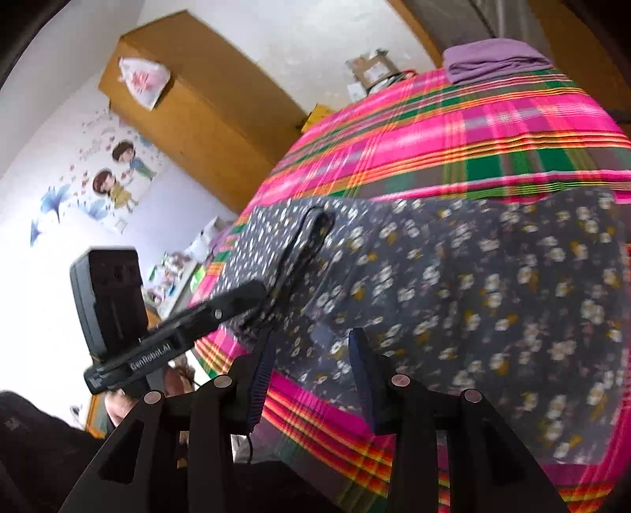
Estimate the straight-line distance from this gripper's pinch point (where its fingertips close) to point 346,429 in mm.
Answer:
70

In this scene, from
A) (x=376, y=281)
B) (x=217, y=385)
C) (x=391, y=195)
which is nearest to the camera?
(x=217, y=385)

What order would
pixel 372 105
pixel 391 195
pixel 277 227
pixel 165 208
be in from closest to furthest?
pixel 391 195 < pixel 277 227 < pixel 372 105 < pixel 165 208

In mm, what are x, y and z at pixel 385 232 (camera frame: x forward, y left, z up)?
(185, -56, 31)

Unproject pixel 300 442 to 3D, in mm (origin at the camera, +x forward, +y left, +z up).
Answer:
(150, 11, -128)

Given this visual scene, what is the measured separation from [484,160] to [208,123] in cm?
138.3

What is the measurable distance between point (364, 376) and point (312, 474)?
0.112 meters

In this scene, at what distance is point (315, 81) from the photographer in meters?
1.217

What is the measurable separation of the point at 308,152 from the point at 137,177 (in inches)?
65.60

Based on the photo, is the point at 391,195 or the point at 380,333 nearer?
the point at 380,333

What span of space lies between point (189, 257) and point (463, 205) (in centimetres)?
178.8

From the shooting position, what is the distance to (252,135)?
118.8 cm

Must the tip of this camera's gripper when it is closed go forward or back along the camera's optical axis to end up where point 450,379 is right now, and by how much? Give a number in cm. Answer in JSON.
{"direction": "back", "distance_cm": 3.1}

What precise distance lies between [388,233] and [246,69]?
5.471 ft

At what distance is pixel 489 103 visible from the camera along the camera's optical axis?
0.203 m

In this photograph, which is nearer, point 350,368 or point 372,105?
point 350,368

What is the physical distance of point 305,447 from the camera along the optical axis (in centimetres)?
14.5

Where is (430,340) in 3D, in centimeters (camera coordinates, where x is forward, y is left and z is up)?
(11.9, -6.4, -3.8)

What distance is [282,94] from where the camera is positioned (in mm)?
1332

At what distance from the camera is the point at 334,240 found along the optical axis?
0.249 metres

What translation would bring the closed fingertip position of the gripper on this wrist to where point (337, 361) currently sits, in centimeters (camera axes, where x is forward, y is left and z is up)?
(3.3, -1.5, -2.6)

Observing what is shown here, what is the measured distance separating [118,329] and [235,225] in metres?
0.493

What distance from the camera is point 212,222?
5.435ft

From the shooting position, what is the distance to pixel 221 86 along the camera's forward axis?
1019 millimetres

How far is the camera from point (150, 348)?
0.411 feet

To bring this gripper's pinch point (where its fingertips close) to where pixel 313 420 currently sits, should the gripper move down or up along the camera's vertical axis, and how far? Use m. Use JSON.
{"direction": "down", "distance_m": 0.073}

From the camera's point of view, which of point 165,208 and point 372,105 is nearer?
point 372,105
